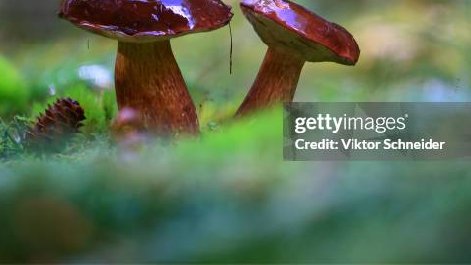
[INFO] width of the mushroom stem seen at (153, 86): 0.03 metres
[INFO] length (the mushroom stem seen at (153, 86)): 0.05 metres
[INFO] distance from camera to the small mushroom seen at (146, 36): 0.36 metres
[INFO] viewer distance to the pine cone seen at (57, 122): 0.41 metres
